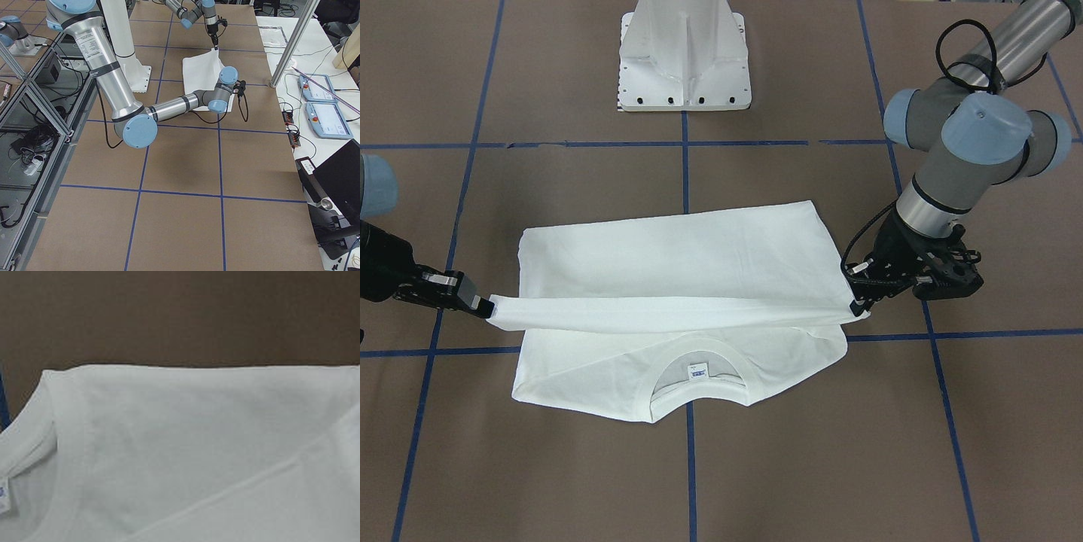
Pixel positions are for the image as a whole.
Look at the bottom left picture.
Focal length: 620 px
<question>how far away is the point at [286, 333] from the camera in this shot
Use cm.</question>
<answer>30.5 centimeters</answer>
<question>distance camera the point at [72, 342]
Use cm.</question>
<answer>38.5 centimeters</answer>
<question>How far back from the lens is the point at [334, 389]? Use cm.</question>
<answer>29.2 centimeters</answer>
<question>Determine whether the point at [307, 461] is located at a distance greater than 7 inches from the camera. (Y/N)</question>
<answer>Y</answer>
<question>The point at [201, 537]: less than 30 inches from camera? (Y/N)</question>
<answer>Y</answer>
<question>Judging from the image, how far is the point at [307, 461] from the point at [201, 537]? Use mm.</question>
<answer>77 millimeters</answer>
